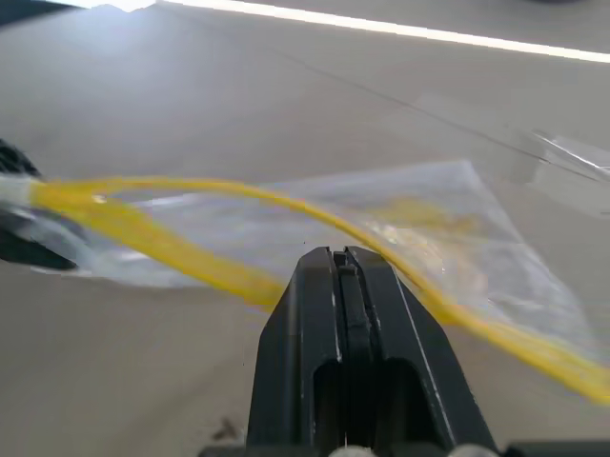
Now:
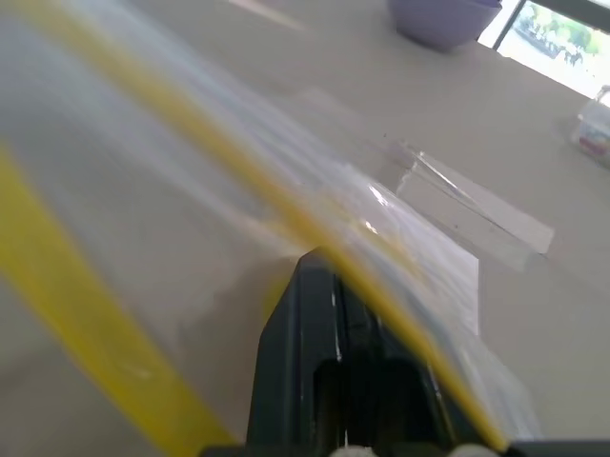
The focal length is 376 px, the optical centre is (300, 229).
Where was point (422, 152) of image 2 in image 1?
[558, 137]
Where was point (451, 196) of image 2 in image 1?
[595, 181]
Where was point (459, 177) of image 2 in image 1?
[607, 156]
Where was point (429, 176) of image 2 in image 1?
[566, 162]
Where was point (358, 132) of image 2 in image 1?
[481, 130]
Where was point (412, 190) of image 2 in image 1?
[545, 183]
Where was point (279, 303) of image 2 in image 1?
on the gripper
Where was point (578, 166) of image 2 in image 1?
out of view
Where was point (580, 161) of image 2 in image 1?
out of view
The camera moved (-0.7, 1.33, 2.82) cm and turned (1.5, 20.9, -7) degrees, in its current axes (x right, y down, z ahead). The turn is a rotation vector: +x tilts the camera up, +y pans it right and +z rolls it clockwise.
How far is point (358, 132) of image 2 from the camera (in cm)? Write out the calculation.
In image 1: (481, 130)
Lens distortion: small
Without the rotation = (481, 130) rotated by (-1.5, -20.9, 7) degrees = (340, 162)
Shift in y = 162 − 132 = 30 px
Pixels from centre = 162 − 229 = -67 px
Depth = (focal length × move down − pixels from centre × move ahead) / shift = (376 × 1.33 − (-67) × 2.82) / 30 = (500.08 − (-188.94)) / 30 = 689.02 / 30 = 23.0 cm
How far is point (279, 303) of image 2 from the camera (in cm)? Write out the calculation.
In image 1: it moves with the camera, so can't triangulate
Depth by eye ≈ 7.1 cm
